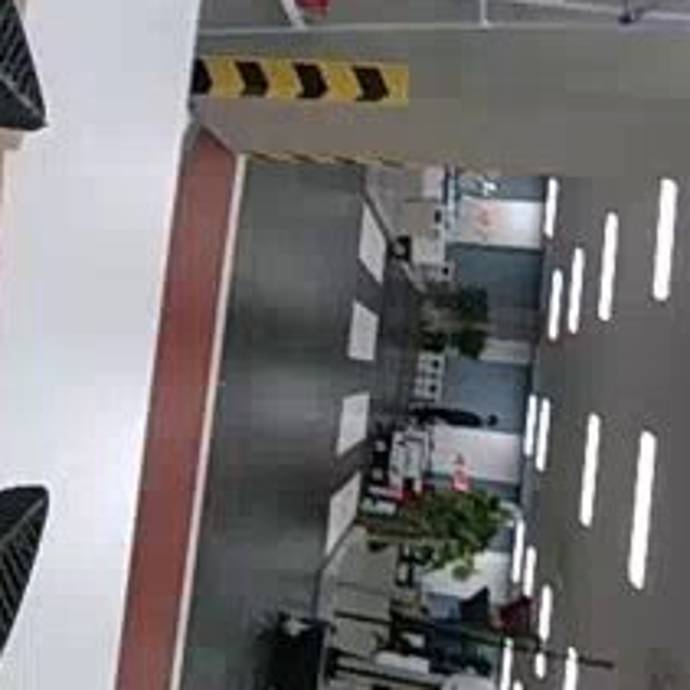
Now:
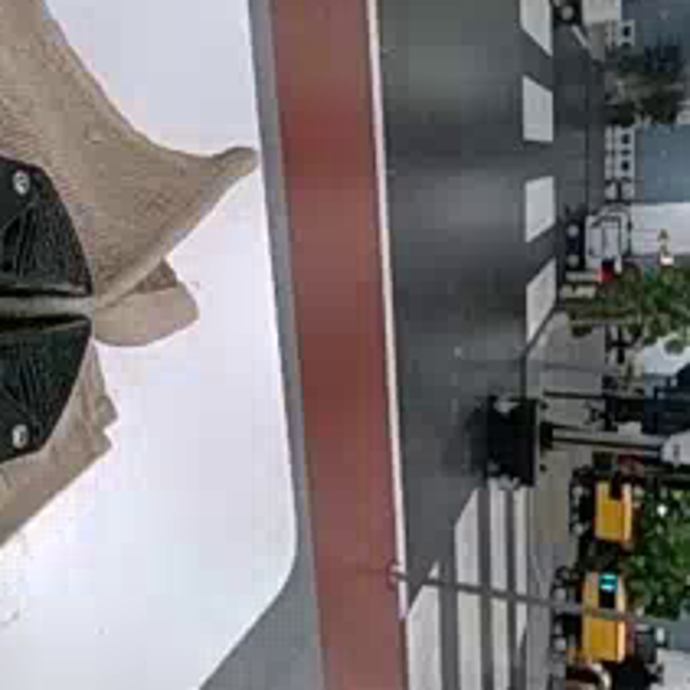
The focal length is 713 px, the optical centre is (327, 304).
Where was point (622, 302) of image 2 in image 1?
[418, 522]
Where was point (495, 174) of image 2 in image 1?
[317, 385]
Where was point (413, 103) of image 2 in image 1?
[255, 308]
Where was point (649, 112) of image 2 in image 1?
[457, 344]
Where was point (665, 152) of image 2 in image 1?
[467, 381]
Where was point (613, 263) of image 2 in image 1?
[413, 482]
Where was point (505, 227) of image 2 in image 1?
[320, 437]
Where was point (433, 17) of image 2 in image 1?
[285, 242]
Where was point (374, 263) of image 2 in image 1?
[189, 470]
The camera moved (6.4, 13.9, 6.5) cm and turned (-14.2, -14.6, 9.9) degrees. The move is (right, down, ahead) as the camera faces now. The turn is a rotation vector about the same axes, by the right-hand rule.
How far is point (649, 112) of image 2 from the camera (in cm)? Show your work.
In image 1: (457, 344)
Lens distortion: small
Without the rotation = (457, 344) rotated by (14.2, 14.6, -9.9) degrees = (653, 118)
Shift in y = 118 - 112 = 6 px, too small to triangulate
Estimated depth ≈ 1310.0 cm
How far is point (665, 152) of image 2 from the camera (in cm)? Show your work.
In image 1: (467, 381)
Lens distortion: small
Without the rotation = (467, 381) rotated by (14.2, 14.6, -9.9) degrees = (669, 157)
Shift in y = 157 - 152 = 5 px, too small to triangulate
Estimated depth ≈ 1353.0 cm
